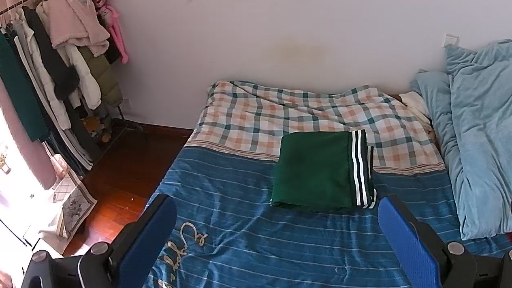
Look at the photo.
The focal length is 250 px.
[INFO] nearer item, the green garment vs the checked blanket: green garment
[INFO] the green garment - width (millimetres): 278
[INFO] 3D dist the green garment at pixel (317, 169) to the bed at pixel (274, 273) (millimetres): 319
